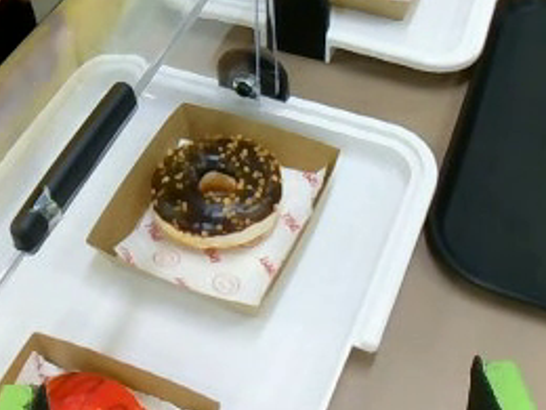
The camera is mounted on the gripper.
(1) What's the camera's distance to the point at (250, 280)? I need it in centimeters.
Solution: 51 centimeters
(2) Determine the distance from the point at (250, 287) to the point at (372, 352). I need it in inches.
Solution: 4 inches
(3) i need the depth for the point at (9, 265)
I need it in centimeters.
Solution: 52 centimeters
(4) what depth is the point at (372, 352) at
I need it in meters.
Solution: 0.48 meters
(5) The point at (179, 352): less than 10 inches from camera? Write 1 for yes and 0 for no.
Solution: 0
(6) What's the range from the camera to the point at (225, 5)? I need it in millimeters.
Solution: 668 millimeters
